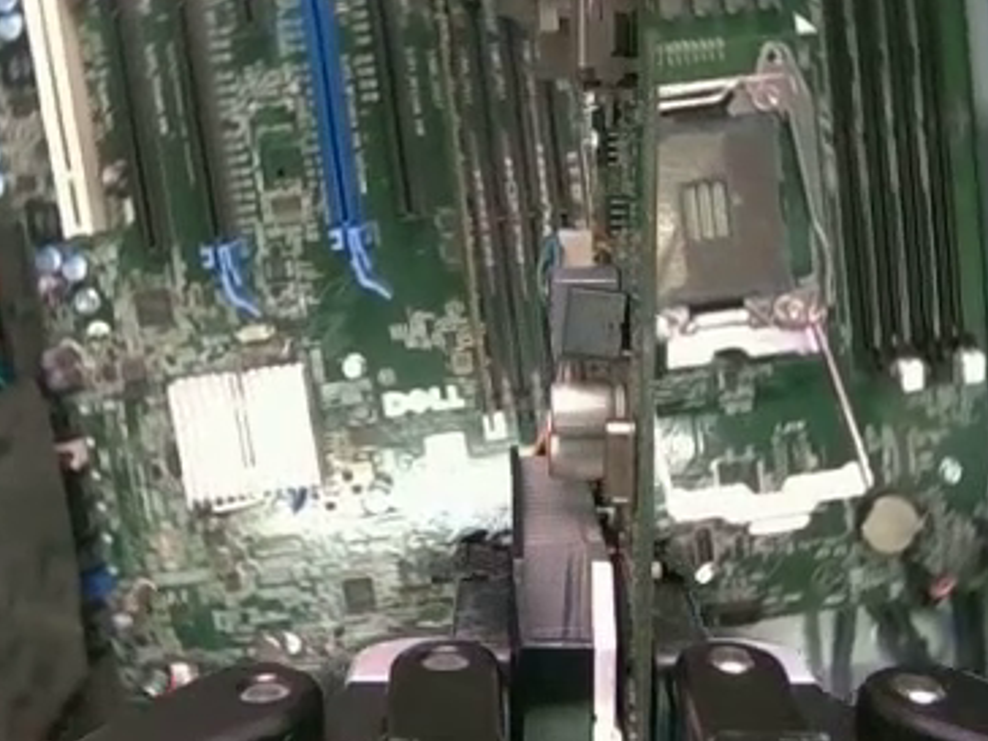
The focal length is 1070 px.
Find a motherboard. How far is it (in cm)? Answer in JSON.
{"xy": [305, 188], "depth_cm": 34.4}
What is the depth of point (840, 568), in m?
0.365
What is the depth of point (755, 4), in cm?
34.2
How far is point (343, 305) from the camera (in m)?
0.348
